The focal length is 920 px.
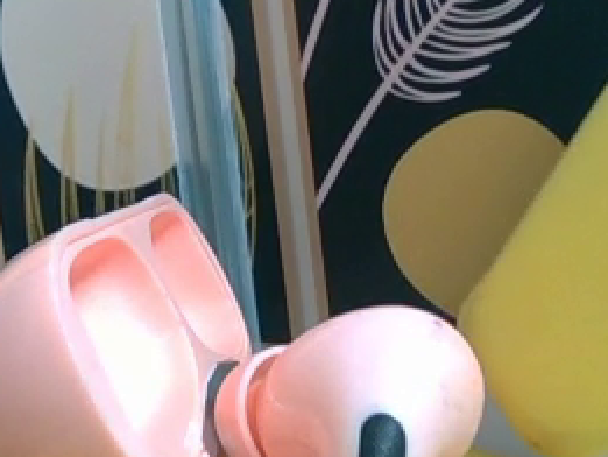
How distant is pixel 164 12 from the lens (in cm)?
81.6

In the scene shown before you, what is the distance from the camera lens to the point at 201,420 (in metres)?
0.072

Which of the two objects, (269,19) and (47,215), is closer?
(47,215)

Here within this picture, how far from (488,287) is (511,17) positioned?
65.0cm

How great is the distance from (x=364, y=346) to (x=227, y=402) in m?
0.013

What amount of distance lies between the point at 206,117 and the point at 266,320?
0.647 feet

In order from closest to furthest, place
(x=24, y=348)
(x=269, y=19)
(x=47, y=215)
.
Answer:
(x=24, y=348) → (x=47, y=215) → (x=269, y=19)

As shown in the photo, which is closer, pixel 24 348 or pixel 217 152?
pixel 24 348

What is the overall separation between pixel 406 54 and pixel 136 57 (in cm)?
23.2

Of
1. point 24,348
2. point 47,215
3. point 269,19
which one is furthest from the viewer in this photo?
point 269,19

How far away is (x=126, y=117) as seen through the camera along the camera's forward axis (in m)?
0.778

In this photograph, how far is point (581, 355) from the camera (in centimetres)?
7.5

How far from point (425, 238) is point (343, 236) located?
7.6 cm

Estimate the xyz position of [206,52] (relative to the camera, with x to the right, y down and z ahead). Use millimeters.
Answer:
(-88, -158, 818)

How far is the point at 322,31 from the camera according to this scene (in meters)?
0.775

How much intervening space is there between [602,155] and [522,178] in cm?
66.4

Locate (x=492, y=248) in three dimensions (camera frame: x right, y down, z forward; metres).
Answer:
(0.151, 0.015, 0.745)

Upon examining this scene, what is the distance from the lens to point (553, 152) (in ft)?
2.304

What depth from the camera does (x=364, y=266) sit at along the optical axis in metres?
0.806

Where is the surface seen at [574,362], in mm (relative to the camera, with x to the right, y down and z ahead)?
(22, 11, 76)

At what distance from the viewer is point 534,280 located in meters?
0.077

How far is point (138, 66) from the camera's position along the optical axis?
2.588ft

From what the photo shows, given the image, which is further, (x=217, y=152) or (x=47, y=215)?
(x=217, y=152)
